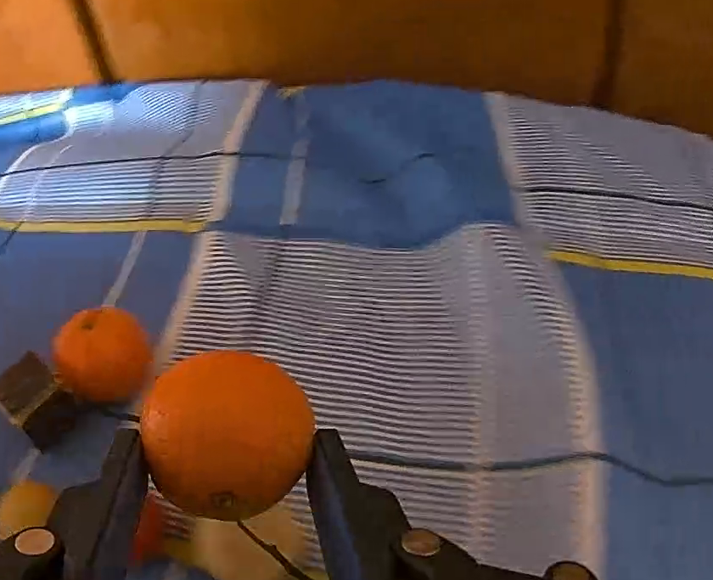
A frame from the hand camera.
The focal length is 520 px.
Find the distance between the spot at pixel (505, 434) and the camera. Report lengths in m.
0.179 m

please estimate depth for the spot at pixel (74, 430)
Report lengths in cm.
18.4 cm

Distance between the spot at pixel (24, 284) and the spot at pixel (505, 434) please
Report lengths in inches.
9.8 in

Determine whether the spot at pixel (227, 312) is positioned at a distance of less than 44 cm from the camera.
Yes

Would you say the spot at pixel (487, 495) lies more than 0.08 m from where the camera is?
Yes

